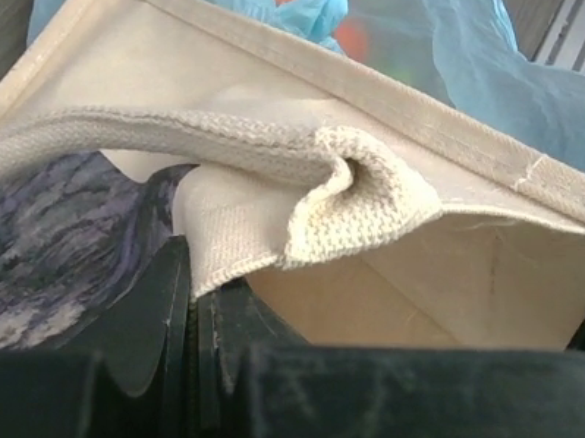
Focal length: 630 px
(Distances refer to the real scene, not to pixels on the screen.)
| range the spot at (91, 397) to the spot at (192, 317) | 0.057 meters |
| point-to-point distance the spot at (387, 356)–the spot at (197, 255) | 0.092 meters |
| the spot at (5, 6) rearward offset from the spot at (91, 397) | 0.423 meters |
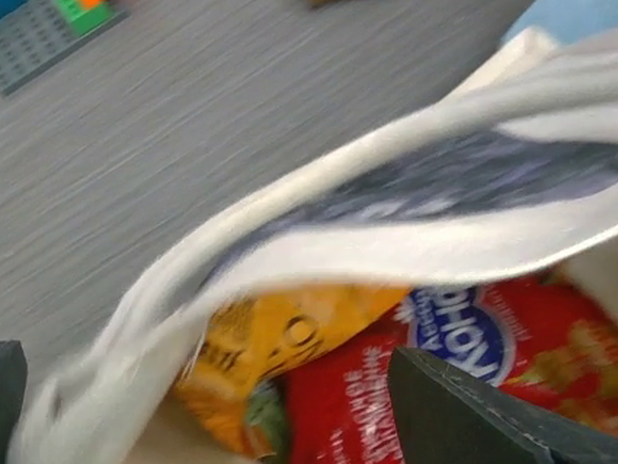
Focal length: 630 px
| range the spot at (338, 400) to the spot at (541, 336) | 0.120 meters |
| point-to-point distance the spot at (73, 272)–the spot at (479, 319) | 0.290 meters |
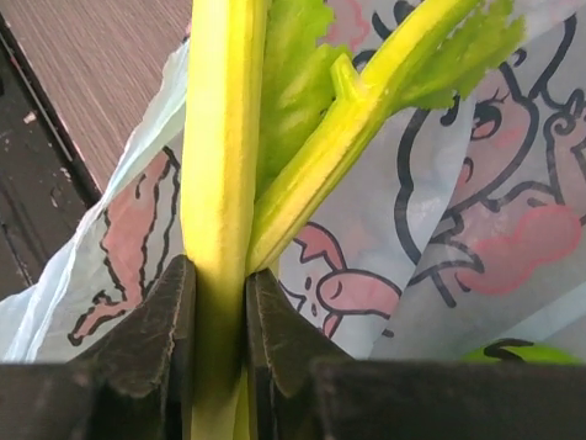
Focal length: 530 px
| range the spot at (56, 226) to the spot at (308, 131) | 0.264 meters |
| point-to-point distance the spot at (288, 305)–the spot at (267, 213) | 0.029 meters |
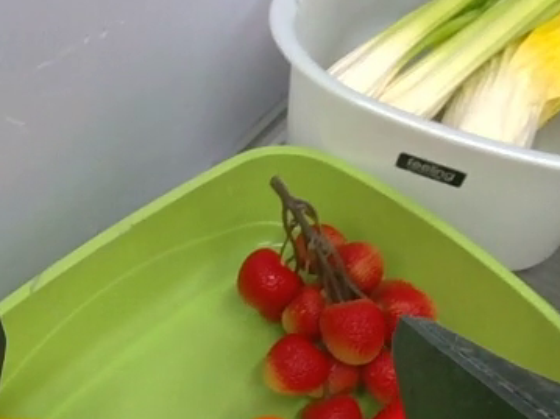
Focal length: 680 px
| range the spot at (518, 357) to the spot at (114, 292) | 0.265 meters |
| point-to-point distance the spot at (507, 330)–the spot at (7, 321) | 0.312 meters |
